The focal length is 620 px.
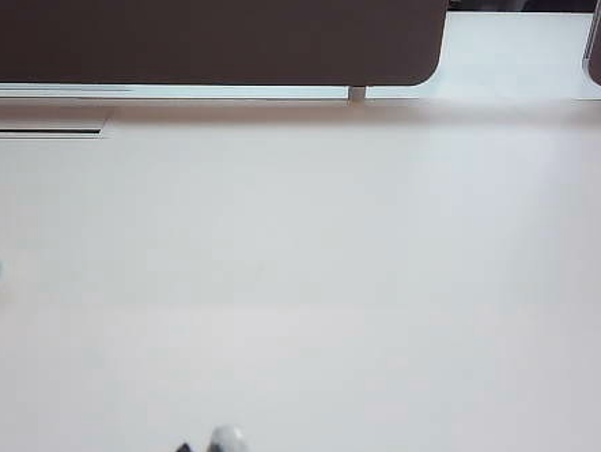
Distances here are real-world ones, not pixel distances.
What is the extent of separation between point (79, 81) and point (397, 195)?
1.472 feet

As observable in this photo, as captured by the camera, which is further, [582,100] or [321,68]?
[582,100]

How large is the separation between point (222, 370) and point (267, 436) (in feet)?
0.175

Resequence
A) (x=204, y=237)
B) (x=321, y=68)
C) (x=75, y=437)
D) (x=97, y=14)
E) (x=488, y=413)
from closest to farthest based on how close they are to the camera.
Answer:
1. (x=75, y=437)
2. (x=488, y=413)
3. (x=204, y=237)
4. (x=97, y=14)
5. (x=321, y=68)

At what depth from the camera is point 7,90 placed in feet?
2.644

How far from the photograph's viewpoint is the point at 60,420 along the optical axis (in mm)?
312

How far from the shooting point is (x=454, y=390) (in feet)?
1.143

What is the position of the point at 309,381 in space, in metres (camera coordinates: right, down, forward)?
(0.005, 0.086, 0.346)

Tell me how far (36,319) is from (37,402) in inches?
2.96

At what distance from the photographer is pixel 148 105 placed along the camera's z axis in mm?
779

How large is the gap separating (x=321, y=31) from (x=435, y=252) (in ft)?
1.309

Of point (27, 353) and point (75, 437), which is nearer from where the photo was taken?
point (75, 437)

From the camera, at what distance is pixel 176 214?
51.8 centimetres

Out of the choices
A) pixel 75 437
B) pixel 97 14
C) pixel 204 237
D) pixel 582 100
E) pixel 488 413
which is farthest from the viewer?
pixel 582 100

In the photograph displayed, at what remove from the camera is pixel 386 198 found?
0.563 meters

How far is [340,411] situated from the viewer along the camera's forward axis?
329 millimetres

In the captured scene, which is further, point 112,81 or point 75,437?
point 112,81

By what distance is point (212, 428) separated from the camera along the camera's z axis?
313 mm

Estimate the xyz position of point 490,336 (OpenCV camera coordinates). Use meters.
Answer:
(0.116, 0.068, 0.391)

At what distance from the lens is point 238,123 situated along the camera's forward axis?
2.385ft

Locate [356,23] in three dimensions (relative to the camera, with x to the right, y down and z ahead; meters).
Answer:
(0.070, -0.251, 0.770)

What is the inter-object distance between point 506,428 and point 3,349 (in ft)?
0.926
